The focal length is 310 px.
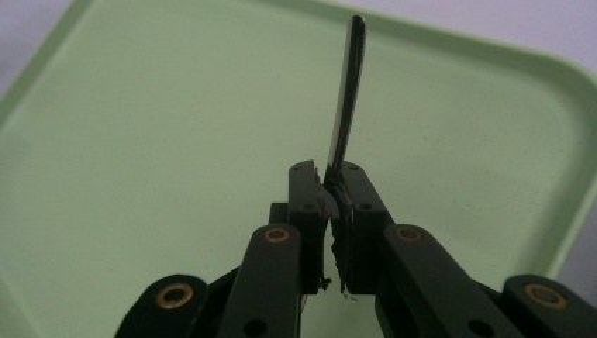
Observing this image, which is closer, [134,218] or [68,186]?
[134,218]

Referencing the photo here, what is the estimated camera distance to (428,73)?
15.4 centimetres

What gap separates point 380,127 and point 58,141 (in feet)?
0.802

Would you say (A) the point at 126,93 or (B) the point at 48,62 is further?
(B) the point at 48,62

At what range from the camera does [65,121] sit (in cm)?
24.2

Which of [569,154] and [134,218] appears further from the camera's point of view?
[134,218]

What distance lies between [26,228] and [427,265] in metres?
0.276

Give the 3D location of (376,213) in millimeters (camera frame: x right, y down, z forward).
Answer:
(20, 11, 77)

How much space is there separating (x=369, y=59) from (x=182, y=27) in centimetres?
14.7

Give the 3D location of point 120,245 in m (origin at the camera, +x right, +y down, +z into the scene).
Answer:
(-0.110, 0.048, 0.189)

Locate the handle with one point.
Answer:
(348, 92)

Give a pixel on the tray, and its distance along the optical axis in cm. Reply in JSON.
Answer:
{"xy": [142, 141], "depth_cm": 20.8}

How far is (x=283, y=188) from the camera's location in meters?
0.164

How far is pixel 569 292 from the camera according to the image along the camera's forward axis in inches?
2.19

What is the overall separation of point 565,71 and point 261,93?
0.146 m

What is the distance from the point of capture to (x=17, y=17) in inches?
12.59

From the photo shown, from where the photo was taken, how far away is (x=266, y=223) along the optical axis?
0.162 metres

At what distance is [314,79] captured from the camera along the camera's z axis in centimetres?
17.6

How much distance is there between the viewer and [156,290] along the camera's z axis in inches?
2.24
